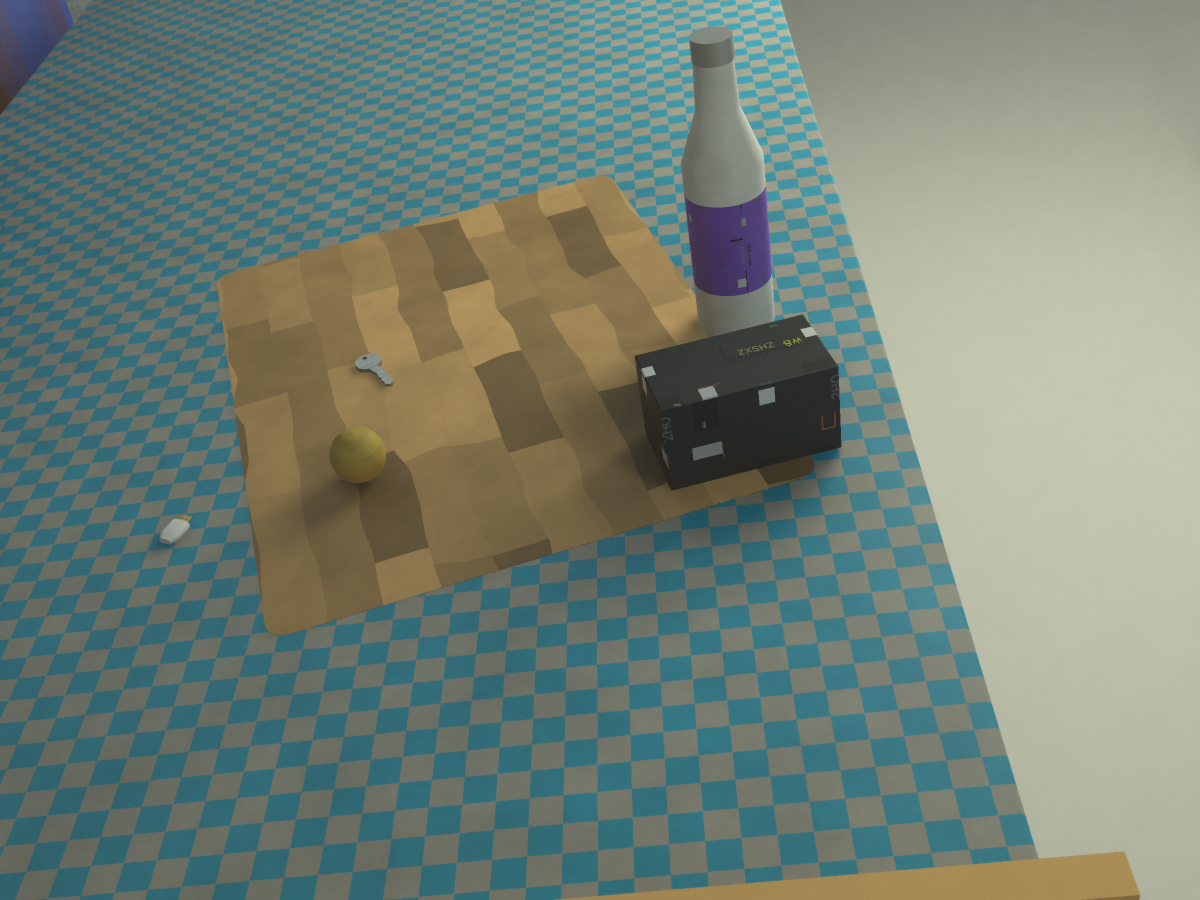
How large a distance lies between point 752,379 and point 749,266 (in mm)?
153

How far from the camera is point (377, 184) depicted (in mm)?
1354

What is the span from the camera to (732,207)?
98.3cm

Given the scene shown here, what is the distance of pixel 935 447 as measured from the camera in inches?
78.06

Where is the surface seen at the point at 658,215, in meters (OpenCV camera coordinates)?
(0.052, -0.210, 1.226)

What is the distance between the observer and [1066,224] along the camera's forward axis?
2410 millimetres

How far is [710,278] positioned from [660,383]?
155mm

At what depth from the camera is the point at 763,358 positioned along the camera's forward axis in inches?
35.81

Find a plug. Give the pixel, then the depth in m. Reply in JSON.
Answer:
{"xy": [175, 530], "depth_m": 0.952}

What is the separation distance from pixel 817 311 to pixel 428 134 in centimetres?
54.9

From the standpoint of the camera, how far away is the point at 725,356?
91.7 centimetres

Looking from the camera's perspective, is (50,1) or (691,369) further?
(50,1)

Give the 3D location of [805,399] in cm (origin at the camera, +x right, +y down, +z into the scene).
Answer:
(13.5, -3.3, 90.2)

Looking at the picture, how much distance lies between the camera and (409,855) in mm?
720

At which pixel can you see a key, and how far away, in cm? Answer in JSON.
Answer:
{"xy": [373, 367], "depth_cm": 108.8}

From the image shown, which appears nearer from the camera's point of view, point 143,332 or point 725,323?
point 725,323

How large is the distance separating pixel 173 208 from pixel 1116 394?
136.4 centimetres

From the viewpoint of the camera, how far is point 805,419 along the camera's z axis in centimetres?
91.2

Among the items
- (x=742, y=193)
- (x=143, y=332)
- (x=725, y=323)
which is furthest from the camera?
(x=143, y=332)
